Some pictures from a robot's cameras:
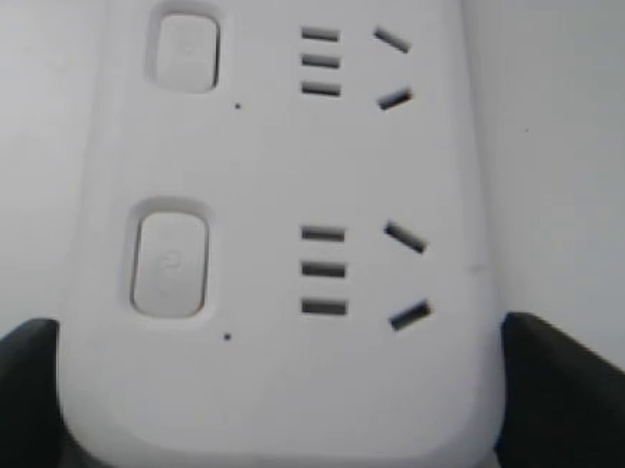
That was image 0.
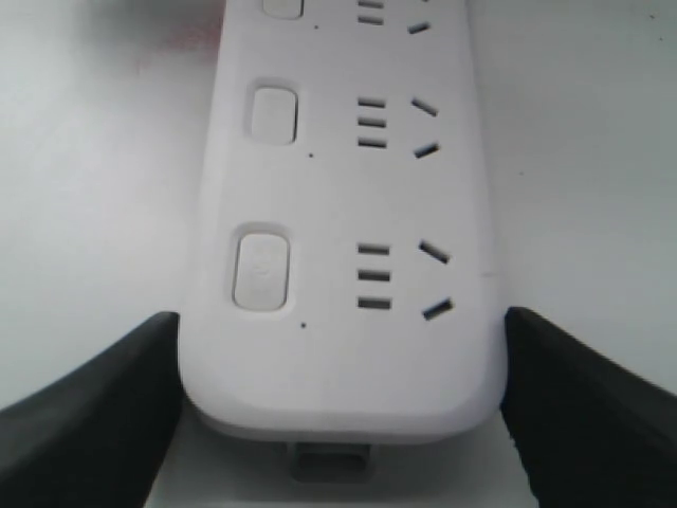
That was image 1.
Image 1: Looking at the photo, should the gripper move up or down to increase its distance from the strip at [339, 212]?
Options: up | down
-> down
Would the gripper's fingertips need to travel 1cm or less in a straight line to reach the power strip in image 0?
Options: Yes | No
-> No
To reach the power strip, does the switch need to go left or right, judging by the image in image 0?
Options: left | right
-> right
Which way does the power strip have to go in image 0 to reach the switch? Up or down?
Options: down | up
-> up
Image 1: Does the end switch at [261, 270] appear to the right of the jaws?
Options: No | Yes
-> No
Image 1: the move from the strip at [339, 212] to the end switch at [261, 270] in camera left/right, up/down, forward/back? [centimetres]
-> Left 1.6cm, down 1.2cm, back 0.7cm.
